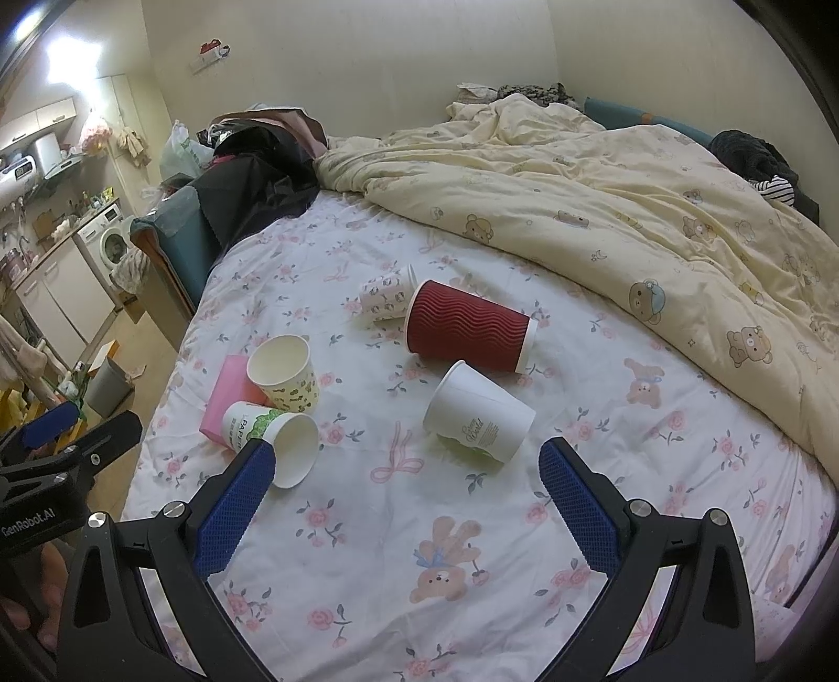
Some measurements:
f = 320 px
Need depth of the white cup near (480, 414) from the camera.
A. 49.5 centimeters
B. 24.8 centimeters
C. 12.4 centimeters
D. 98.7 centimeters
B
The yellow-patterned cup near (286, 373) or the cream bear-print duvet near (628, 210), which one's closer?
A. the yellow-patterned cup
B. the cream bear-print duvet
A
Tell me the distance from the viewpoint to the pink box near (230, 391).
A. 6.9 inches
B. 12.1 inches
B
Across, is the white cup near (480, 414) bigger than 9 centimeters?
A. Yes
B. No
B
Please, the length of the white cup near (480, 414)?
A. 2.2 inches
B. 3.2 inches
B
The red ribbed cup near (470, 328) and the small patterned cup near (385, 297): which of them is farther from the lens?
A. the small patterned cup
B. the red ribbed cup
A
